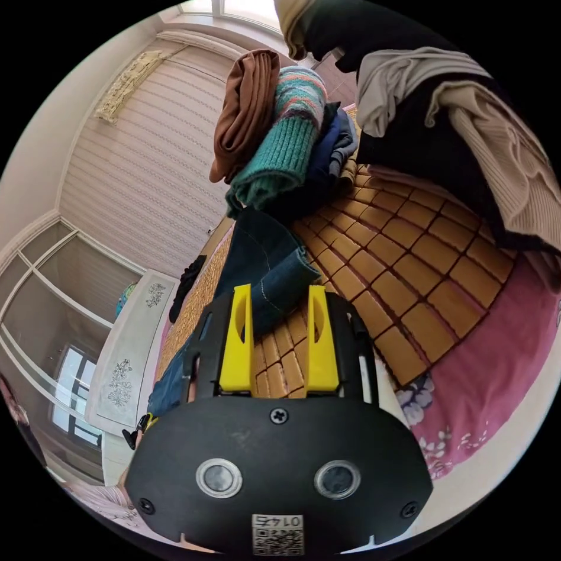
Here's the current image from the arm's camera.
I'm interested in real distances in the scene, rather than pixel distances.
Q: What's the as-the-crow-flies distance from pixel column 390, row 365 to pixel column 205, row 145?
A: 2039 mm
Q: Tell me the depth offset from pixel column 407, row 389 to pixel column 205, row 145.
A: 1200 mm
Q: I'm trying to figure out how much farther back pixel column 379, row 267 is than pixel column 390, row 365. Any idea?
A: 44 mm
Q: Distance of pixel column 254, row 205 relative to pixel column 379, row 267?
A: 204 mm
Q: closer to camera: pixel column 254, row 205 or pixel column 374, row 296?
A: pixel column 374, row 296
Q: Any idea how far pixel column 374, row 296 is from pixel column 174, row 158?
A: 2080 mm
